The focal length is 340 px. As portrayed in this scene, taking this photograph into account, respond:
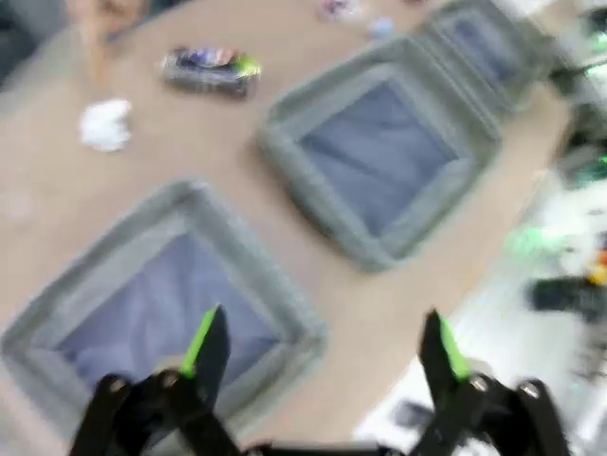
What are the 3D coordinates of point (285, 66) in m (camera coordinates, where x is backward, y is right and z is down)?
(-0.448, -0.030, -0.234)

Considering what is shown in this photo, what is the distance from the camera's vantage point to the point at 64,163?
0.344 meters

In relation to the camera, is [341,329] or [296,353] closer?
[296,353]

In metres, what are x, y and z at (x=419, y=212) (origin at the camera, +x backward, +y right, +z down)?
(-0.448, 0.152, -0.028)

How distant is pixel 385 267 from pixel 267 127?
0.642 ft

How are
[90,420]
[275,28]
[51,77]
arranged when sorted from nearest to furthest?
[90,420] < [51,77] < [275,28]

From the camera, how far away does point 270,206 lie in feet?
1.324

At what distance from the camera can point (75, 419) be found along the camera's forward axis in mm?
255

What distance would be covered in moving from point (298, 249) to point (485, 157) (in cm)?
31.0

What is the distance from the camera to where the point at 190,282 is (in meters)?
0.357

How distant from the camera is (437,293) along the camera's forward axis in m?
0.441

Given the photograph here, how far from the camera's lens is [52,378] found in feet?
0.916

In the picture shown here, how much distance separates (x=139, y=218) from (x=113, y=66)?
0.250m

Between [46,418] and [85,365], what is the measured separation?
3.55 inches

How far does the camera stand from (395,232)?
0.432 metres

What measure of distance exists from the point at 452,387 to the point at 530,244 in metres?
0.775

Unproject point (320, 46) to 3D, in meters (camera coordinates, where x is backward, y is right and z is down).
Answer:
(-0.472, 0.020, -0.284)

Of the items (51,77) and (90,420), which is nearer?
(90,420)

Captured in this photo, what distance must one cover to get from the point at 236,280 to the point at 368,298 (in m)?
0.161

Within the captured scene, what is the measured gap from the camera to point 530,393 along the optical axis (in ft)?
0.259

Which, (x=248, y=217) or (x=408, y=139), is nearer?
(x=248, y=217)

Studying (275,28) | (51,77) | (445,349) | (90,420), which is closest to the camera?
(90,420)

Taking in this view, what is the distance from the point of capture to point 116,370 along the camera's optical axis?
318mm
